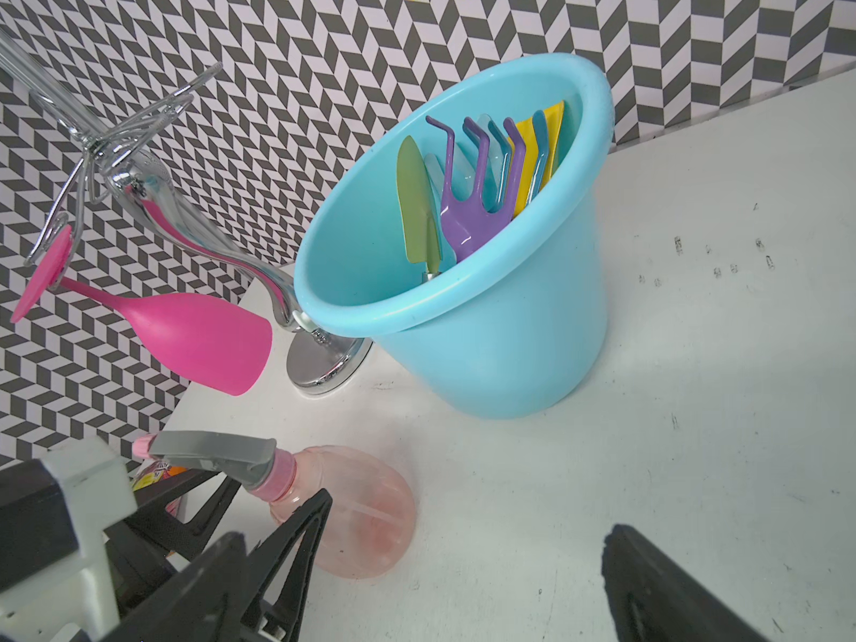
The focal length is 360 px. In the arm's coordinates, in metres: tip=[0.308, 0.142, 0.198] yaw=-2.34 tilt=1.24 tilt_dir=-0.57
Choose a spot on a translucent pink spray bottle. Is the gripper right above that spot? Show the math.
Translucent pink spray bottle: pixel (353, 518)
Spot straight below the gripper: (570, 618)
Gap right in the image ≈ -0.131 m
Gap up in the image ≈ 0.058 m
Image right, in the arm's axes = (cos(yaw), sin(yaw)) = (cos(-2.34), sin(-2.34)) = (-0.696, -0.718)
Image up, in the arm's axes = (-sin(yaw), cos(yaw)) = (0.718, -0.696)
Move = gap right × image right + gap up × image up = -0.131 × (-0.696, -0.718) + 0.058 × (0.718, -0.696) = (0.133, 0.054) m
Target = tip + move = (0.308, 0.142) + (0.133, 0.054) = (0.441, 0.196) m
Length of the move = √(0.133² + 0.054²) = 0.144 m
Lined up (within 0.02 m)? 0.144 ≥ 0.02, so no
